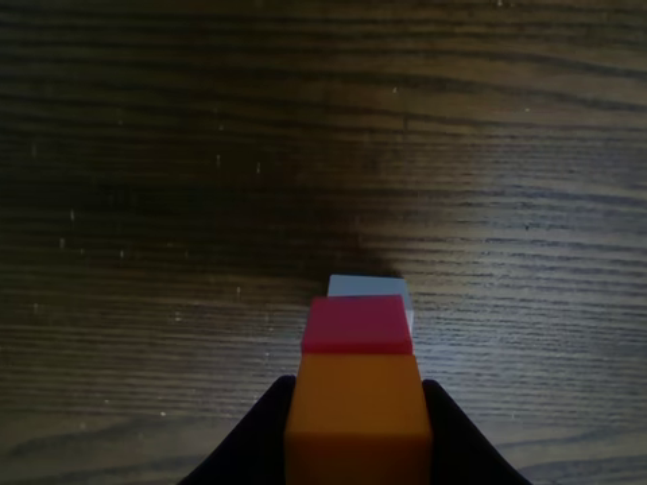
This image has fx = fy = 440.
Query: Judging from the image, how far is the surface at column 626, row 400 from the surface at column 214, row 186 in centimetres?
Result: 16.9
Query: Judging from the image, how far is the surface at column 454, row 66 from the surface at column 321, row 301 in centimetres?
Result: 8.1
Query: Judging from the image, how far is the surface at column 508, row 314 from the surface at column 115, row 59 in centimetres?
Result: 15.3
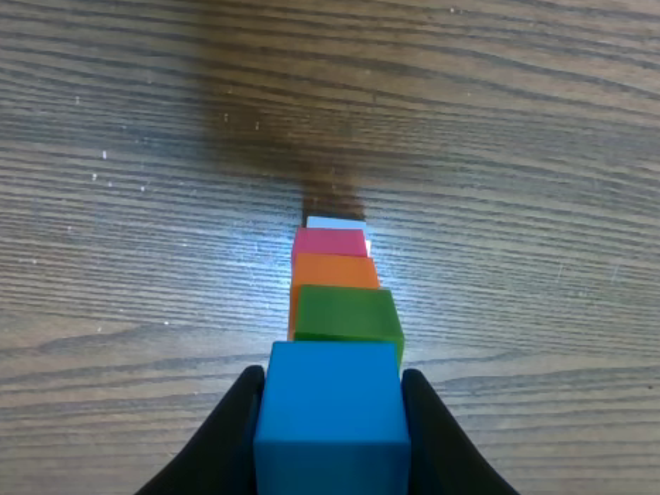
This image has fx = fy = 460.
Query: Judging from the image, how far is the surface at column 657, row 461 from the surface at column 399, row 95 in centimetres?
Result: 24.5
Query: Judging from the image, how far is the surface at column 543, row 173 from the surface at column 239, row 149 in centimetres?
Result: 13.0
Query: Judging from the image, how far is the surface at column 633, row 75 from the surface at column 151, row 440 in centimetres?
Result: 28.4
